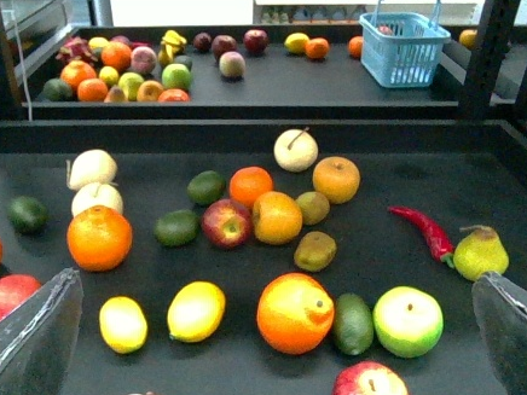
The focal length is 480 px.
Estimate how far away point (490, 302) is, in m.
0.096
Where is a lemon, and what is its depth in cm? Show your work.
Position in the image: (196, 311)
Opposite edges: (196, 282), (196, 342)
Size in pixels = 342 - 282 = 60 px
True size ≈ 7.7 cm
Distance from the camera = focal length × true size / size in pixels = 480 × 7.7 / 60 = 61.6 cm
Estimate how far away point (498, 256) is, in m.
0.665
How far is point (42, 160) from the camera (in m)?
1.011
